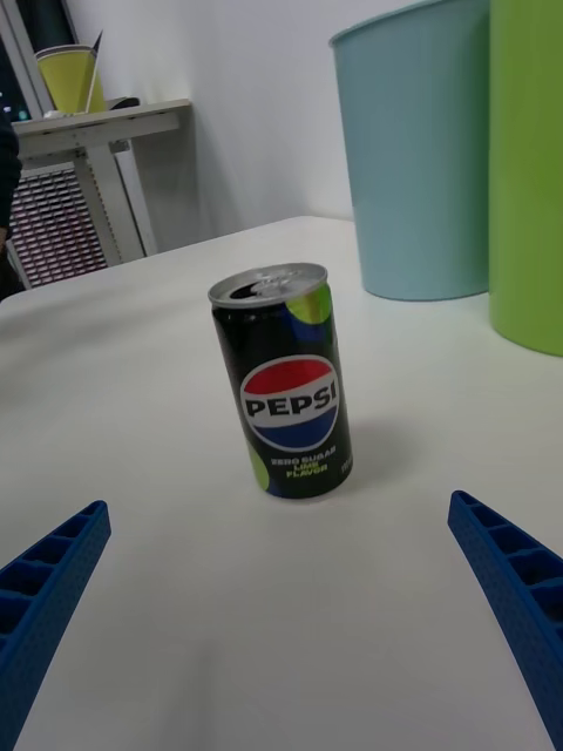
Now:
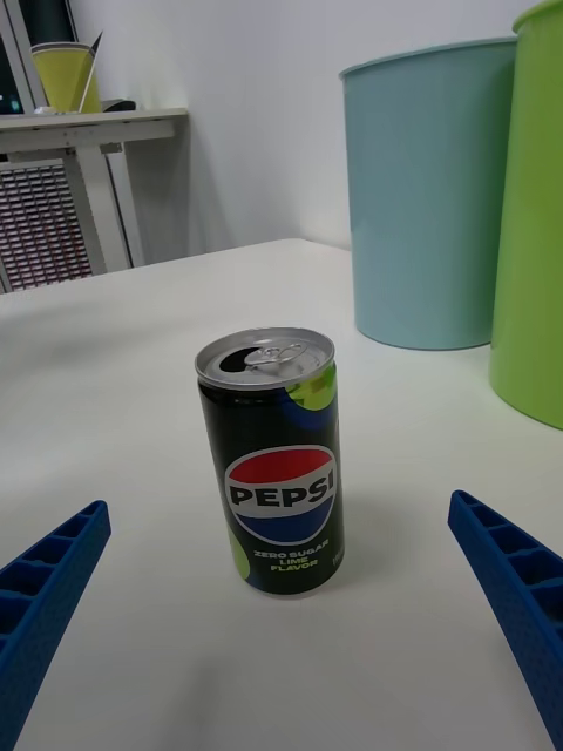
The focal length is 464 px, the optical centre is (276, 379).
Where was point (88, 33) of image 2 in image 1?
[88, 34]
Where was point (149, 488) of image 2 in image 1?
[177, 431]
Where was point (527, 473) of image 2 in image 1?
[521, 393]
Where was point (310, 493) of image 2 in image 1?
[315, 400]
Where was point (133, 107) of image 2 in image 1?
[137, 103]
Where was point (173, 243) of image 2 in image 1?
[185, 235]
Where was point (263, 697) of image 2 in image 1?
[284, 573]
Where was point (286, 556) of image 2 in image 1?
[299, 462]
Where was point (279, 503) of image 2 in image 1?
[289, 412]
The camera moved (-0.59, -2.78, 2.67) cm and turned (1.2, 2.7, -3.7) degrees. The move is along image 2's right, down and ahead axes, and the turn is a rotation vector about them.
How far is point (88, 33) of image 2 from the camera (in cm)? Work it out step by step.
Same point in image 1: (88, 34)
Lens distortion: too large to triangulate
Depth by eye: about 241.2 cm
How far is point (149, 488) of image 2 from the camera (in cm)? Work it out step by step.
Same point in image 1: (177, 431)
Lens distortion: small
Corrected for the turn = (177, 431) rotated by (-1.2, -2.7, 3.7) degrees = (150, 434)
Parallax in y = 434 - 488 = -54 px
Pixels from centre = 434 - 379 = 55 px
Depth = (focal length * move down - pixels from centre * move ahead) / parallax = (464 * (-2.78) - 55 * 2.67) / (-54) = (-1289.92 - 146.85) / (-54) = -1436.77 / (-54) = 26.6 cm
